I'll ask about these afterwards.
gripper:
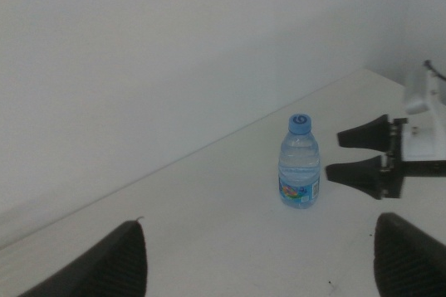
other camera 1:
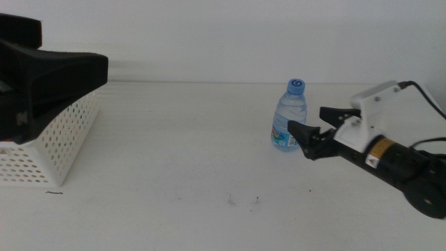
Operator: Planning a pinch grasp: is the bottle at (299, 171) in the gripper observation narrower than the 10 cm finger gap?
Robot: yes
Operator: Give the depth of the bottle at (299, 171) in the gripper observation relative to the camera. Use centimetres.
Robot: 53.5 cm
